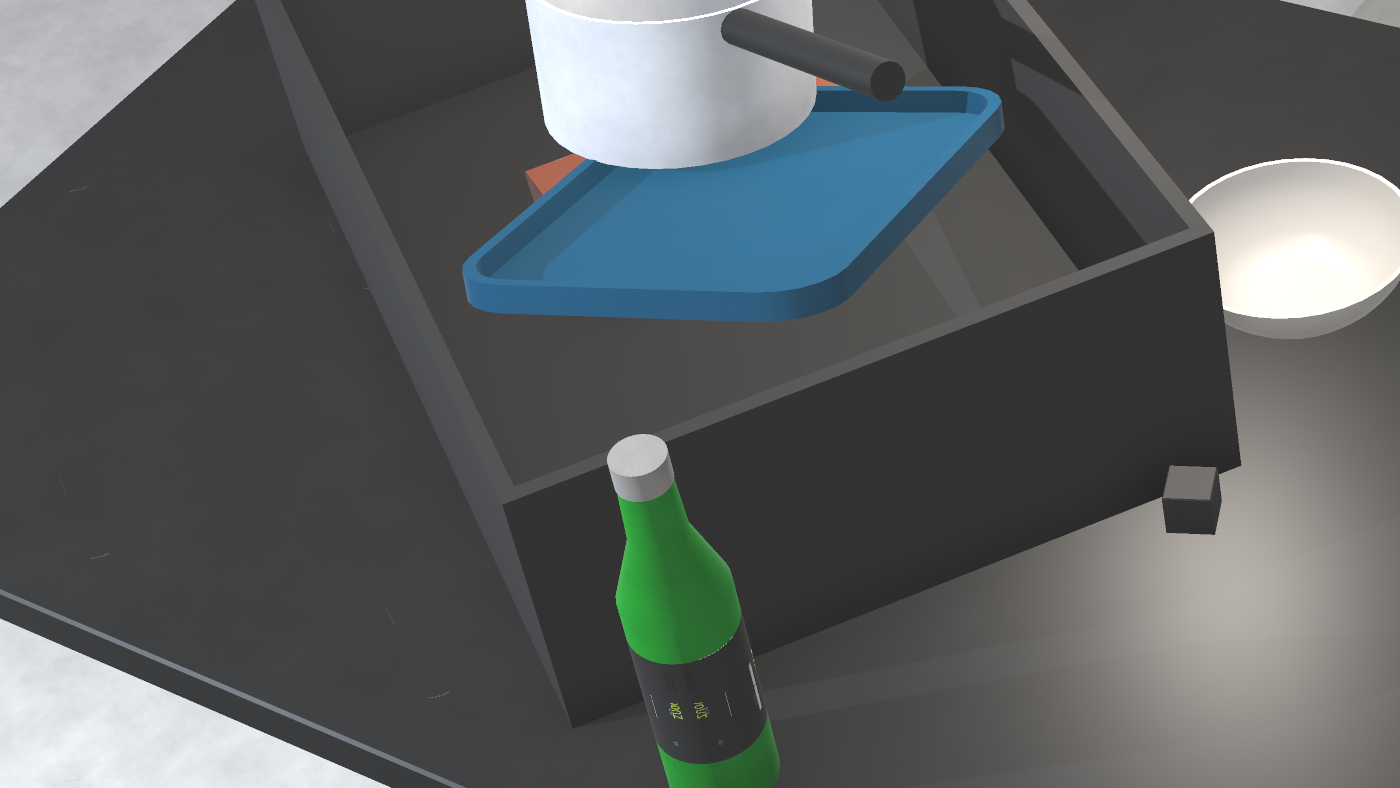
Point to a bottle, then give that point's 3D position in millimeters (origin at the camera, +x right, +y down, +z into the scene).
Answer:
(687,633), at (-6, 119, 1705)

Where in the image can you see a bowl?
(1302, 245)

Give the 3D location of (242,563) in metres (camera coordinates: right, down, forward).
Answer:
(-0.268, 0.099, 2.009)

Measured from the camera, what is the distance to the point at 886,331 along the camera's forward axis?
2.050 metres

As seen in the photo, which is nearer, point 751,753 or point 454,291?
point 751,753

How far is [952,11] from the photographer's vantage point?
2.121 metres

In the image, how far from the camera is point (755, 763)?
5.841 feet

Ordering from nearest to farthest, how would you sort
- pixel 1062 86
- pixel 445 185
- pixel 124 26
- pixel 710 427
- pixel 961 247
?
pixel 710 427 → pixel 1062 86 → pixel 961 247 → pixel 445 185 → pixel 124 26

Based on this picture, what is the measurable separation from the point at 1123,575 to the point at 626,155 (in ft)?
1.268

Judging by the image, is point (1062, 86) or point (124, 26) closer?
point (1062, 86)

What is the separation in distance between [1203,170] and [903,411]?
0.396m

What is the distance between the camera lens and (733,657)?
173.2 centimetres

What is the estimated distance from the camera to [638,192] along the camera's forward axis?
1.995m

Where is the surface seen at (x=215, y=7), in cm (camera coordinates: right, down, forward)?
(-53.1, -42.4, 376.7)

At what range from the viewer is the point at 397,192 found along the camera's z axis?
224.5 centimetres

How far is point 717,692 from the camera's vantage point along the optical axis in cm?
173.6

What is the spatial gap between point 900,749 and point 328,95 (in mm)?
705

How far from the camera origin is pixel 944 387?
180.3 cm

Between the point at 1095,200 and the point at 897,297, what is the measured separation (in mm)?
160
